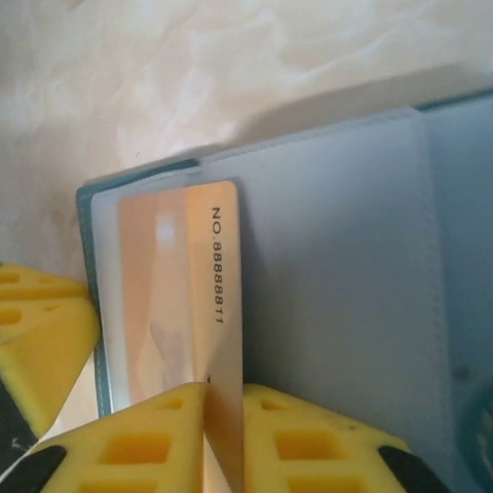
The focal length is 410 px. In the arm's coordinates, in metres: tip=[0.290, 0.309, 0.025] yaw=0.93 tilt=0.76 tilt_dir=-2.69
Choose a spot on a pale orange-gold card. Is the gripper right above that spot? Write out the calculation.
Pale orange-gold card: at (179, 235)
Where the gripper would land: (224, 403)
Gap right in the picture ≈ -0.020 m
Gap up in the picture ≈ 0.037 m
Picture right, in the arm's axes = (cos(yaw), sin(yaw)) = (cos(0.93), sin(0.93)) = (0.598, 0.802)
Picture up, in the arm's axes = (-sin(yaw), cos(yaw)) = (-0.802, 0.598)
Move = gap right · picture right + gap up · picture up = -0.020 · (0.598, 0.802) + 0.037 · (-0.802, 0.598) = (-0.042, 0.006) m
Goal = tip + move = (0.290, 0.309) + (-0.042, 0.006) = (0.248, 0.315) m
Length of the move = √((-0.042)² + 0.006²) = 0.042 m
Lined up (within 0.02 m)? 0.042 ≥ 0.02, so no
